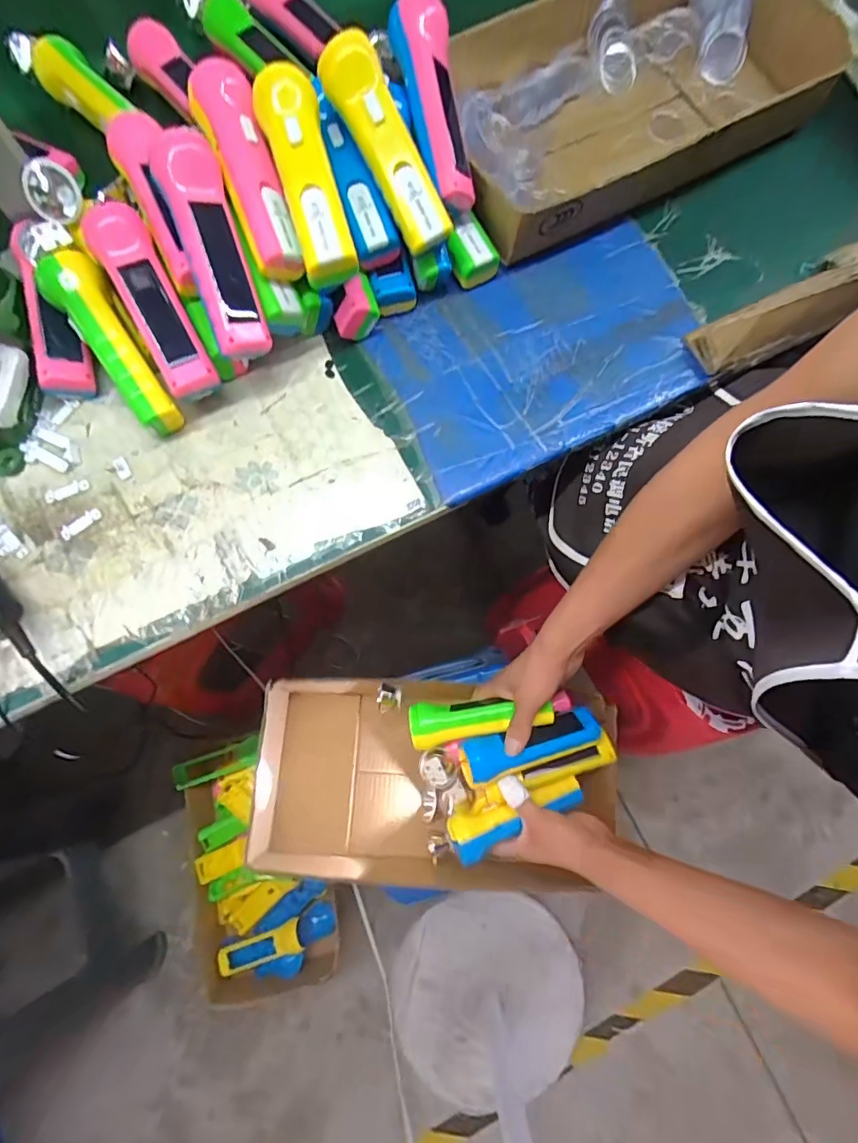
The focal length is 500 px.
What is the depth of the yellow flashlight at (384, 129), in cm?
42.3
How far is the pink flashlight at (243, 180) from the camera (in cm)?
41.5
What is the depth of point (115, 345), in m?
0.415
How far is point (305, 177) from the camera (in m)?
0.383
